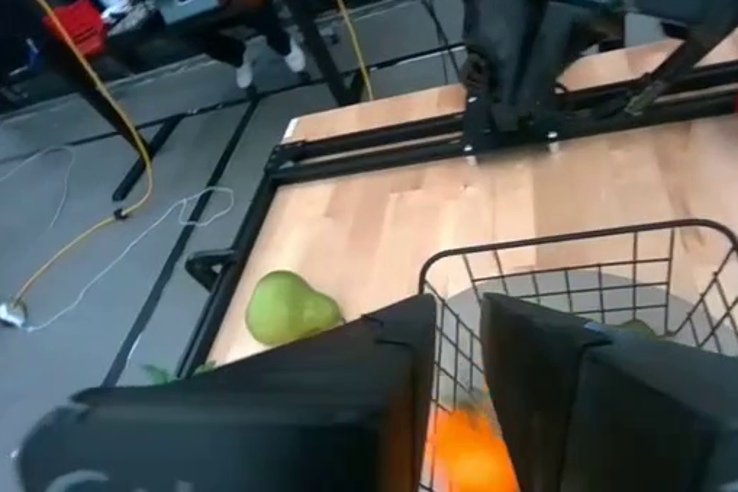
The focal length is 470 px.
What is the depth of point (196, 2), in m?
2.10
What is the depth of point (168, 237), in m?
2.80
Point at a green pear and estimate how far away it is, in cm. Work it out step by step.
Pixel: (292, 311)
Edges: (247, 318), (323, 293)
Span in pixels = √((323 − 247)² + (318 − 293)²) = 80 px
Real span ≈ 8.7 cm
Depth = focal length × real span ÷ span in pixels = 470 × 8.7 ÷ 80 = 51.1 cm
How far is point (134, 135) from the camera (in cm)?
360.0
